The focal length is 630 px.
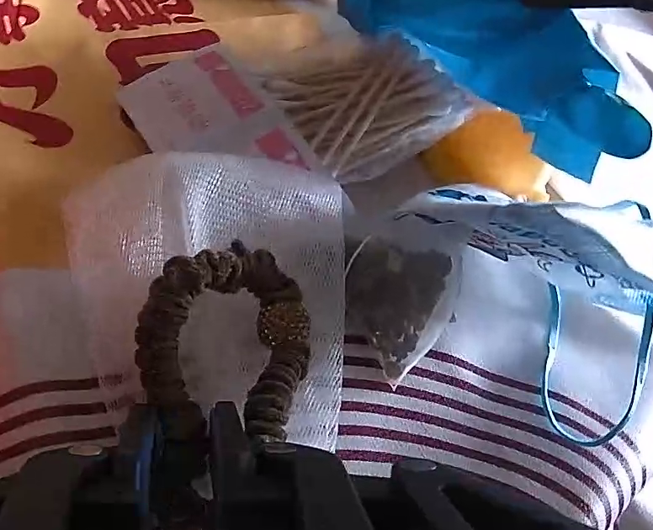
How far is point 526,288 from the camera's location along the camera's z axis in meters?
0.24

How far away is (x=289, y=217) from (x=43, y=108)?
0.11 metres

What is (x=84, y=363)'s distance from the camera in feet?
0.54

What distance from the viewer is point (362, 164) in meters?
0.23

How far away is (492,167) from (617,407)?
0.10 metres

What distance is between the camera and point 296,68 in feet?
0.77

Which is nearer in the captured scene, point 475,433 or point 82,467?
point 82,467

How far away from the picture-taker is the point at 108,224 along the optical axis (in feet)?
0.58

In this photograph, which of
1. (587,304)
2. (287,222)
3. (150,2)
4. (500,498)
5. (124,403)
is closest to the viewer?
(500,498)

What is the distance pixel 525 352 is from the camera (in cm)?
21.9

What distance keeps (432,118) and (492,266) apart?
0.202 ft

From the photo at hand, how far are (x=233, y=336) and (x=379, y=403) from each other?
60 millimetres

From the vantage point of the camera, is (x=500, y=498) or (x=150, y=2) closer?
(x=500, y=498)

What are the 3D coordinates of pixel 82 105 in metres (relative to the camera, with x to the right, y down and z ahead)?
(-0.093, -0.063, 0.227)

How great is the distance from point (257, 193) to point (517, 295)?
0.359ft

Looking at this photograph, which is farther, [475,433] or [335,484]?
[475,433]

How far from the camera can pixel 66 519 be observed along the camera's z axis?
7.3 centimetres

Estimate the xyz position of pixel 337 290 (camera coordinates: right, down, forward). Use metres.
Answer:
(0.003, 0.008, 0.191)

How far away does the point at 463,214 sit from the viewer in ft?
0.59

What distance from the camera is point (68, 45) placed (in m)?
0.24

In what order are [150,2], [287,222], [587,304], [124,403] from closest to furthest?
[124,403] → [287,222] → [587,304] → [150,2]

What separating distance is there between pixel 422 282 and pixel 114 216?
0.10 meters

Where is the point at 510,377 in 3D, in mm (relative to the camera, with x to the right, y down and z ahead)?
(65, 38, 211)
